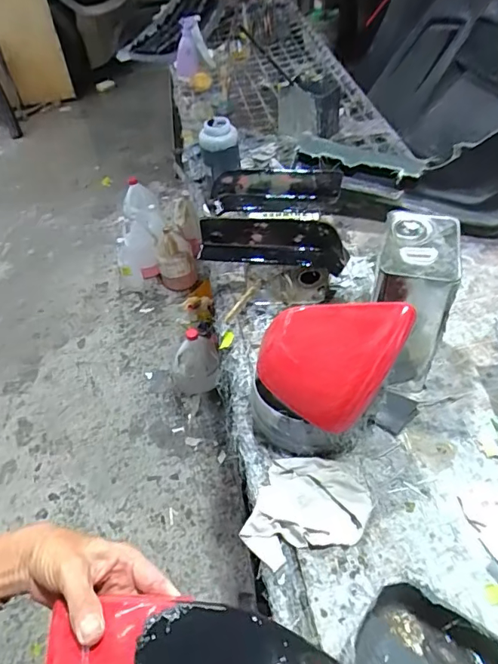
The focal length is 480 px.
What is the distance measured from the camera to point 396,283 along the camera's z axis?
25.33 inches

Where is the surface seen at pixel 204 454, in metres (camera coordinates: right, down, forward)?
(-0.142, 0.387, 1.511)

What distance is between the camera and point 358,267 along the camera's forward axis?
1005 mm

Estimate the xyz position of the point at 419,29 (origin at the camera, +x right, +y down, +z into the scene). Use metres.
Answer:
(0.744, -1.322, 2.093)

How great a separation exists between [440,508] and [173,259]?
145.9 cm

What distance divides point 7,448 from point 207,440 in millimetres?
659

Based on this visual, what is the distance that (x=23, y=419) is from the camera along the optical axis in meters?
1.656

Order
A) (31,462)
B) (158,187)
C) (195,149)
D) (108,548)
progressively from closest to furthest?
(108,548) < (195,149) < (31,462) < (158,187)

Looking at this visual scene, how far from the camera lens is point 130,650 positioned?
0.305m

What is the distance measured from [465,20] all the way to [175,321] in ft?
5.460

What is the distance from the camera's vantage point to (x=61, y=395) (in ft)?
5.608

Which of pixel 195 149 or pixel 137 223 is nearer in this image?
pixel 195 149

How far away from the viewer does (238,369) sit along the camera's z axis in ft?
2.730

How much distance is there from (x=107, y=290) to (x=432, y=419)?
5.354 ft

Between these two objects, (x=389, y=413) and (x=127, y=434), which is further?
(x=127, y=434)

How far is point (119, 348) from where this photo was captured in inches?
72.75

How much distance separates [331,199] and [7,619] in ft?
4.421

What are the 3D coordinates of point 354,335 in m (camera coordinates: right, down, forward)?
(0.129, 0.004, 0.586)

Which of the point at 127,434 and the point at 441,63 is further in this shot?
the point at 441,63

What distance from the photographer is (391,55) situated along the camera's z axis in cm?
220.2

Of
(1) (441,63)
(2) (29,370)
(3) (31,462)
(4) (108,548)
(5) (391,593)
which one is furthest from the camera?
(1) (441,63)

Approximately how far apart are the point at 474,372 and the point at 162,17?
77.60 inches

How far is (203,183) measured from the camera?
124.1 cm
